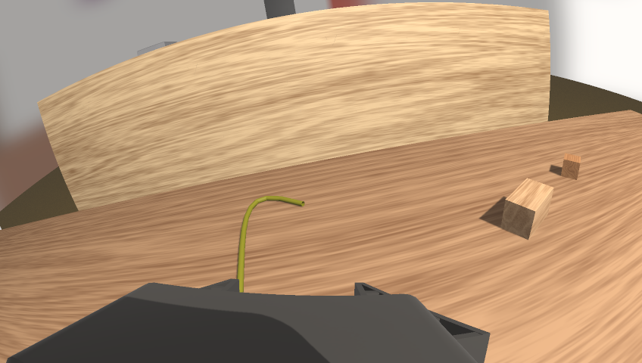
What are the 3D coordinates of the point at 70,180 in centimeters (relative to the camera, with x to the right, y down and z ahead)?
(-70.5, -0.3, 65.1)

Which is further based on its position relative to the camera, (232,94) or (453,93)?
(453,93)

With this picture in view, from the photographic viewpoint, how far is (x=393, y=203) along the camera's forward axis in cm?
27.3

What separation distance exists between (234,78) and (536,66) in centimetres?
80.5

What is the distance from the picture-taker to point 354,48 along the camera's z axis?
2.016 ft

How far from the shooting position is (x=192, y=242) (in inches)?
10.38

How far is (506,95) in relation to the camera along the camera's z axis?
2.279 feet

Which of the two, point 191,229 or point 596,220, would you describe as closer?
point 596,220

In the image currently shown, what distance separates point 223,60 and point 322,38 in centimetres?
21.6

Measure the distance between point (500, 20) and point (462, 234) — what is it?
0.691m

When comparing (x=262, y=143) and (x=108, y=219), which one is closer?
(x=108, y=219)

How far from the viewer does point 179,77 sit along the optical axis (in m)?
0.594

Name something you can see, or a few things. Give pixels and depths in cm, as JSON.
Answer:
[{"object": "block", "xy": [526, 208], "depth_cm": 18.5}]

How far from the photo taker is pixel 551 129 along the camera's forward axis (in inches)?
14.67

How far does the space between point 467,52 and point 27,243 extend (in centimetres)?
96.9

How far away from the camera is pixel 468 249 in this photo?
7.82 inches

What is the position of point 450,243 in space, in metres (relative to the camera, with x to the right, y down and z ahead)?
(0.096, 0.046, 0.208)

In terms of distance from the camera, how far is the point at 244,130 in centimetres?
66.5
